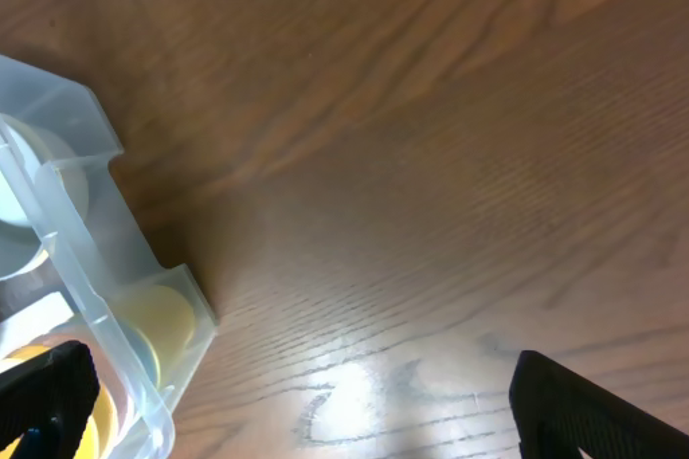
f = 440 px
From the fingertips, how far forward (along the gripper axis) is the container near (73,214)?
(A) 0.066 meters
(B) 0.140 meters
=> B
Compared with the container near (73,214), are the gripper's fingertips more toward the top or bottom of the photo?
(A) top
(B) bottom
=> B
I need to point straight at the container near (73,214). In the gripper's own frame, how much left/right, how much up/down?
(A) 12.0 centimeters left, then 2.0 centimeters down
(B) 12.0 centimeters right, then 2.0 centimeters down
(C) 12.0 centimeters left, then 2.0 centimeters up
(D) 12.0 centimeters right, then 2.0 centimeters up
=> A
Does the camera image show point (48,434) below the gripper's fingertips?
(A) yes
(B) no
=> A
